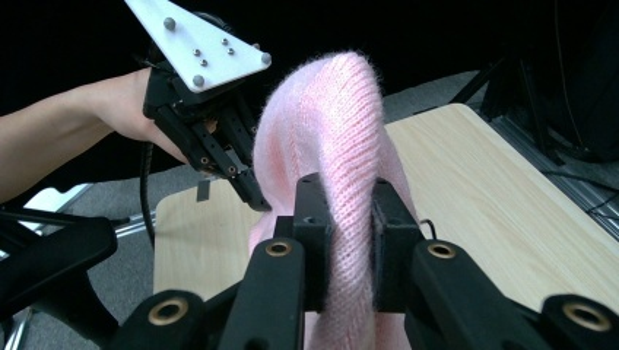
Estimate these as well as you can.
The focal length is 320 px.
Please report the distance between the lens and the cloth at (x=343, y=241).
Estimated at 3.2 in.
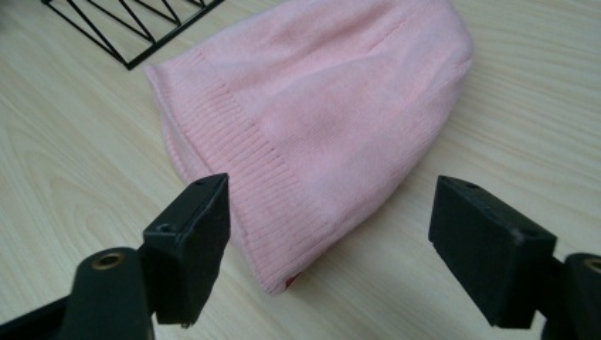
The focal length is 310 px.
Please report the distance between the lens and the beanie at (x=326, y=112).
Estimated at 7.5 in.
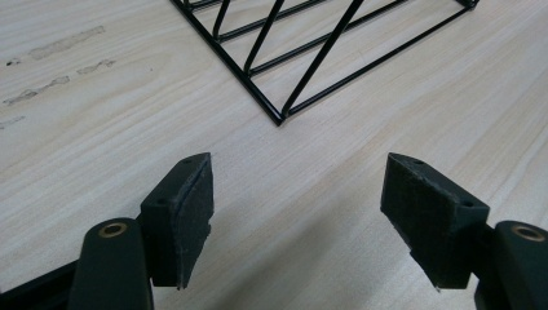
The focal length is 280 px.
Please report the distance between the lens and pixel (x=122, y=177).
Estimated at 4.9 in.
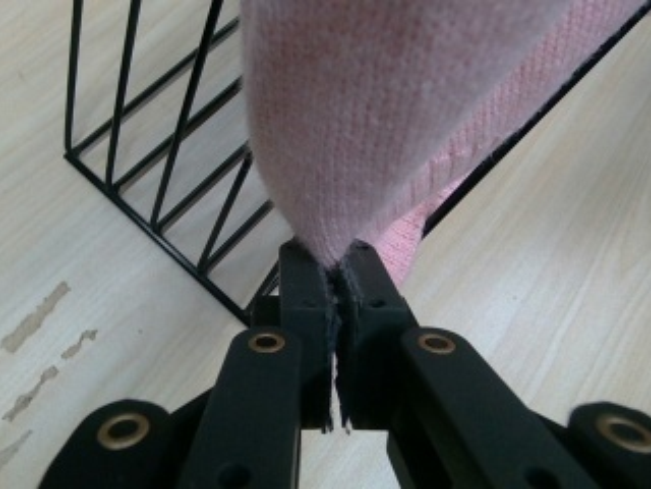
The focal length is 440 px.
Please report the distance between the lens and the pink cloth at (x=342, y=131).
Estimated at 3.1 in.
